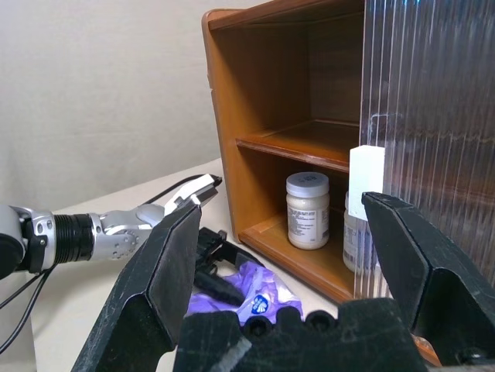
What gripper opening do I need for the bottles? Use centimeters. 5.3 cm
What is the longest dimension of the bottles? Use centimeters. 9.9 cm
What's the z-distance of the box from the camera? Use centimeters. 30.0 cm
